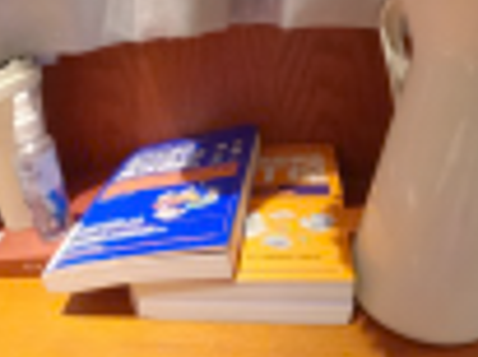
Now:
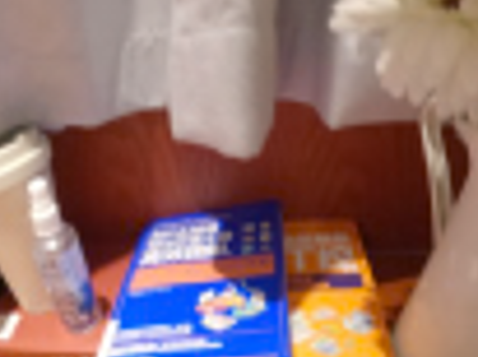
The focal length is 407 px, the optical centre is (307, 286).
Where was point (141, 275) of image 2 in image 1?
[113, 187]
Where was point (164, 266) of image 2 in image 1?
[135, 178]
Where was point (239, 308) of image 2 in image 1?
[192, 202]
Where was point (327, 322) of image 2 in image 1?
[283, 221]
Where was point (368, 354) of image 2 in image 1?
[322, 249]
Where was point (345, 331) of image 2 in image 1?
[301, 229]
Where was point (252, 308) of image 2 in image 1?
[205, 201]
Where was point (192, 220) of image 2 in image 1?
[172, 144]
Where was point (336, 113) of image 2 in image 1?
[288, 16]
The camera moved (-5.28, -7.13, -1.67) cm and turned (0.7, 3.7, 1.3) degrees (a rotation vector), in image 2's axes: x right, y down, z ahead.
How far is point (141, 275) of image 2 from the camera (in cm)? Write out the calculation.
Same point in image 1: (113, 187)
Lens distortion: too large to triangulate
Depth by eye ≈ 33.5 cm
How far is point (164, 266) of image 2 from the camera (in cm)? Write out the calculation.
Same point in image 1: (135, 178)
Lens distortion: too large to triangulate
Depth by eye ≈ 34.1 cm
